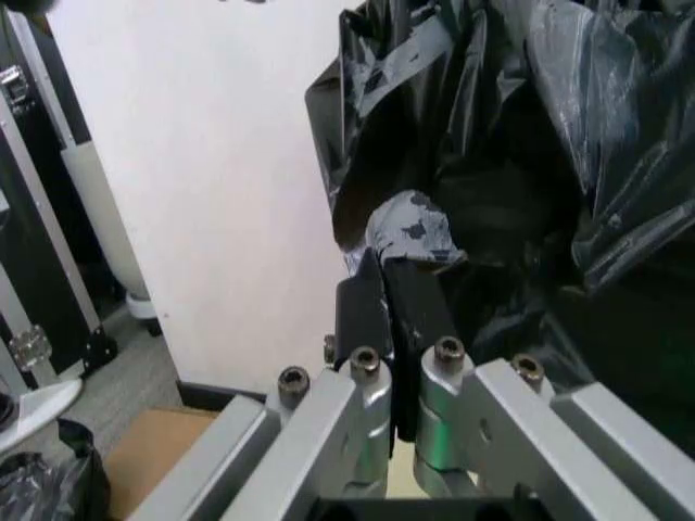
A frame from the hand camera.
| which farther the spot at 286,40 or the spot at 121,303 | spot at 121,303 |
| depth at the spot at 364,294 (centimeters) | 12 |
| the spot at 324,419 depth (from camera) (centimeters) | 7 |
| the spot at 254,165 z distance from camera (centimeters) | 55 |
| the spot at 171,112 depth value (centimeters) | 58 |
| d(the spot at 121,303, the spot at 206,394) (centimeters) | 88 |
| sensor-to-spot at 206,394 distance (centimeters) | 81 |
